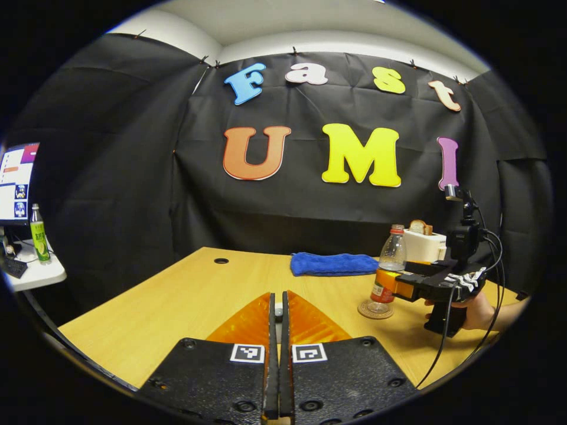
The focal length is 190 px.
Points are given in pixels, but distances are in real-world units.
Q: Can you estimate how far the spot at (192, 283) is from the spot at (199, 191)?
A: 54.4 centimeters.
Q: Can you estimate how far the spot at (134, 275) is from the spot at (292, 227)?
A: 77.6 centimeters.
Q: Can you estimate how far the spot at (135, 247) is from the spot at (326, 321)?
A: 88.3 centimeters.
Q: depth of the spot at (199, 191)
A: 82.9 centimeters.
